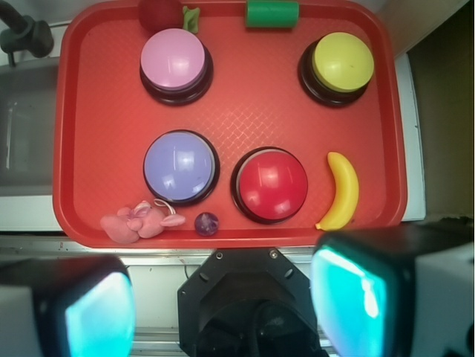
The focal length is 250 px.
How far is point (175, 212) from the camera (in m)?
0.27
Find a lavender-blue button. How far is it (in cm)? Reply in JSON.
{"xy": [180, 166], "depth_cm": 25.5}
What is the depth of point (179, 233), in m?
0.28
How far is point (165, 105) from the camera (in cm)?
29.2
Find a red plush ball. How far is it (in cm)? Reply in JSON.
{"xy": [161, 13], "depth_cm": 26.3}
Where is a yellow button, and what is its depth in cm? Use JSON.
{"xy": [344, 63], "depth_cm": 26.1}
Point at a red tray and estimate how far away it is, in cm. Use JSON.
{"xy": [252, 111], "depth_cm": 29.4}
